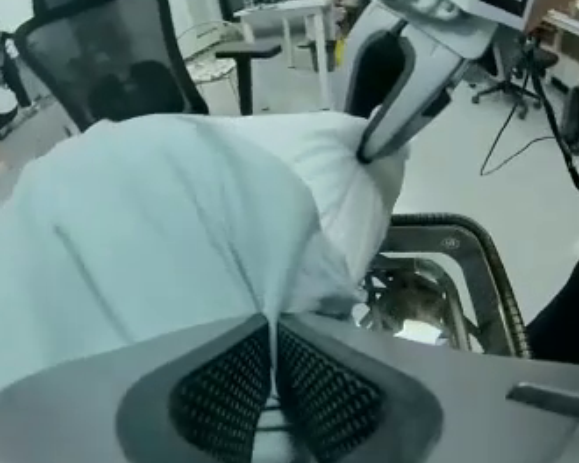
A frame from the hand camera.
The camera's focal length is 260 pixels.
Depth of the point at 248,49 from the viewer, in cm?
It's 61.5cm away.
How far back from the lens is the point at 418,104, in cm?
The point at 418,104 sits about 14.8cm away.
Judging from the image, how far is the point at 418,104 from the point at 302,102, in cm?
~211.4cm
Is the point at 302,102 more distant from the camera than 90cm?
yes
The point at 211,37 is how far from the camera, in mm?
It's 3808mm away.
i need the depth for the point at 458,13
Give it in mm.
The camera is 102mm from the point at 458,13.
